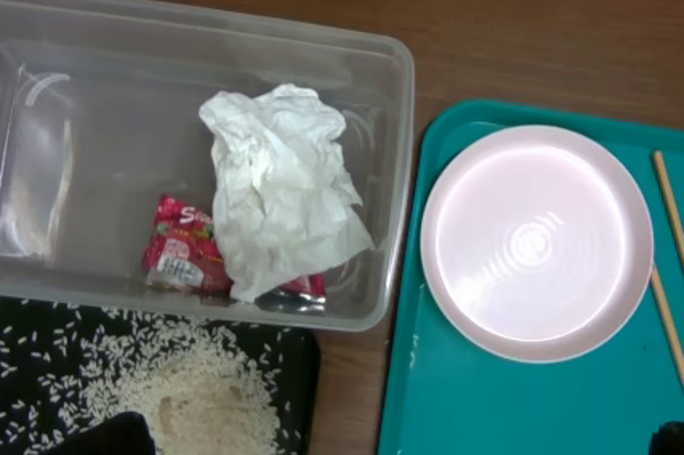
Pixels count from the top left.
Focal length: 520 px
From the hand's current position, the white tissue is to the left.
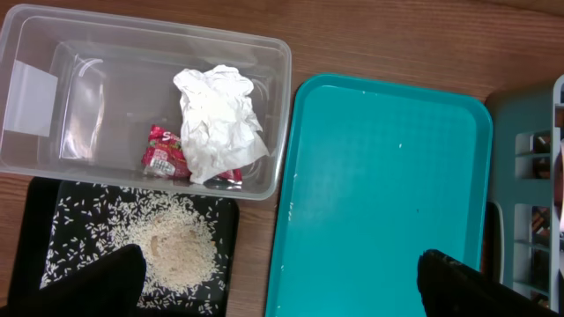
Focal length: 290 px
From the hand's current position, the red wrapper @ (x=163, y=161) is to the left.
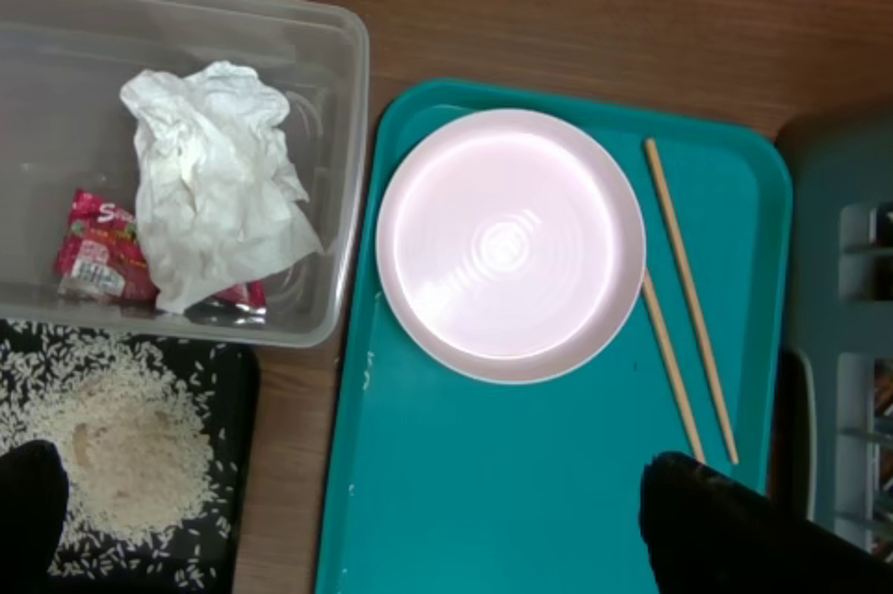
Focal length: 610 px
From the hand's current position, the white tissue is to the left.
